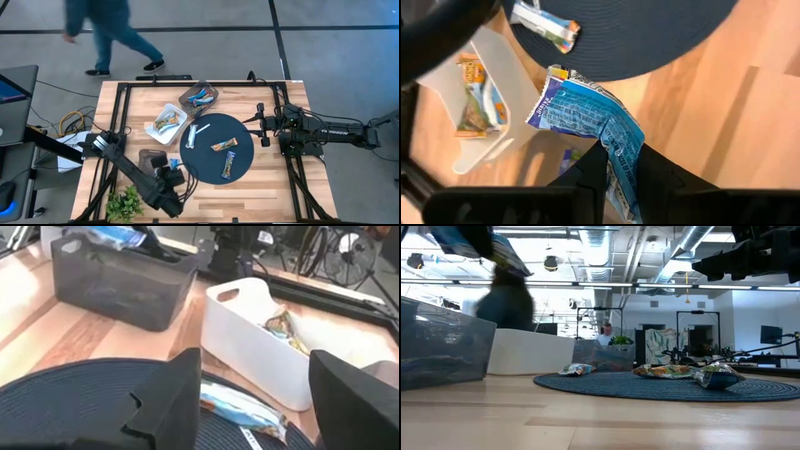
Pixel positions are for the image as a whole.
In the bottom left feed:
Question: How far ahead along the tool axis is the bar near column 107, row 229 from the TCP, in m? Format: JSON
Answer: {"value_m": 0.339}

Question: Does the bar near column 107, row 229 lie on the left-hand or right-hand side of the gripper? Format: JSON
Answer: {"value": "left"}

